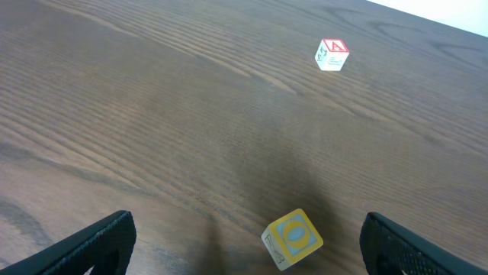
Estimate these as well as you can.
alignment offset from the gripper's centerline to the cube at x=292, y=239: Right 3.3 centimetres / down 6.5 centimetres
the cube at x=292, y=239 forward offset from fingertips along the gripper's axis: 5.1 centimetres
